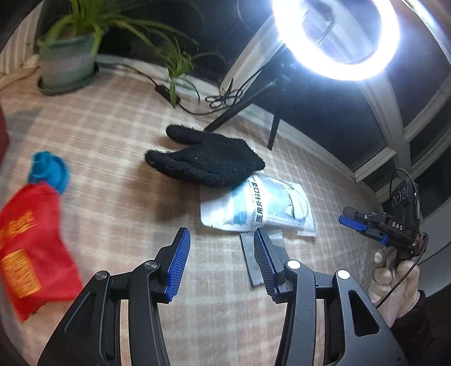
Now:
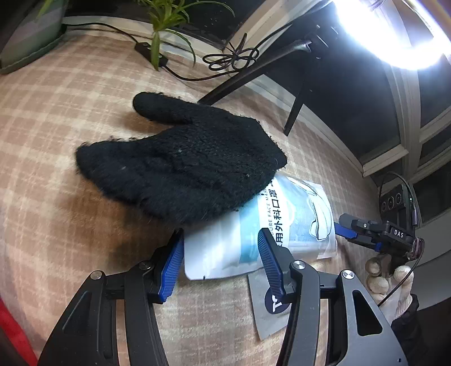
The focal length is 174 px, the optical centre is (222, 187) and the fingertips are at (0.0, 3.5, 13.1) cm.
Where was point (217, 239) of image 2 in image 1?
[219, 206]
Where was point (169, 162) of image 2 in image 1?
[191, 164]
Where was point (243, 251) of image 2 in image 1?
[235, 215]
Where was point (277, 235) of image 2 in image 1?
[258, 208]
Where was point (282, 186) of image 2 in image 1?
[262, 181]
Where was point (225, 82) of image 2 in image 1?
[221, 115]
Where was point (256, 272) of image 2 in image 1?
[246, 233]
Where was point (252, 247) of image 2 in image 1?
[241, 213]
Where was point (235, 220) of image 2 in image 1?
[229, 196]
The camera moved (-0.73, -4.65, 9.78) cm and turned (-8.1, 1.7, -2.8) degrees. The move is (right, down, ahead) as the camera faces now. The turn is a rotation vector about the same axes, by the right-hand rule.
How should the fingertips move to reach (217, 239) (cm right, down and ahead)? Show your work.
In image 1: (219, 206)
Lens distortion: small
Without the rotation = (219, 206) rotated by (8.1, -1.7, 2.8) degrees = (214, 181)
Parallax in y = 181 - 239 = -58 px
Pixels from centre = 181 - 187 = -6 px
Depth = (focal length * move down - pixels from centre * move ahead) / parallax = (174 * (-4.65) - (-6) * 9.78) / (-58) = (-809.1 - (-58.68)) / (-58) = -750.42 / (-58) = 12.9 cm
Right of the camera ≈ -0.3 cm
Down from the camera ≈ 4.0 cm
From the fingertips = (right, down, depth) - fingertips = (-0.3, 4.0, 12.9) - (0.0, 3.5, 13.1) = (-0.3, 0.5, -0.2) cm
Between the fingers? yes
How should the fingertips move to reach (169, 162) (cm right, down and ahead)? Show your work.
In image 1: (191, 164)
Lens distortion: small
Without the rotation = (191, 164) rotated by (8.1, -1.7, 2.8) degrees = (186, 136)
Parallax in y = 136 - 162 = -26 px
Pixels from centre = 136 - 187 = -51 px
Depth = (focal length * move down - pixels from centre * move ahead) / parallax = (174 * (-4.65) - (-51) * 9.78) / (-26) = (-809.1 - (-498.78)) / (-26) = -310.32 / (-26) = 11.9 cm
Right of the camera ≈ -3.8 cm
Down from the camera ≈ -1.8 cm
From the fingertips = (right, down, depth) - fingertips = (-3.8, -1.8, 11.9) - (0.0, 3.5, 13.1) = (-3.8, -5.3, -1.2) cm
Between the fingers? no
